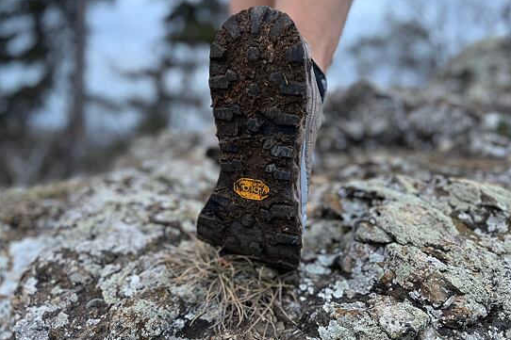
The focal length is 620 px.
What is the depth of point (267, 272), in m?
0.669
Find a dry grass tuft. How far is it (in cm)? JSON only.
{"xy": [230, 284], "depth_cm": 66.1}
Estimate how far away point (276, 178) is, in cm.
58.6
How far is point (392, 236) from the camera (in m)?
0.669
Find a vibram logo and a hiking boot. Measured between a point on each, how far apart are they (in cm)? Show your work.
Vibram logo: at (251, 188), depth ≈ 60.3 cm
Hiking boot: at (261, 137), depth ≈ 58.9 cm
Difference in the image plane ≈ 5.1 cm
Depth difference = 60.3 − 58.9 = 1.4 cm
Straight-line distance = √(difference in the image plane² + depth difference²) = √(5.1² + 1.4²) = 5.3 cm
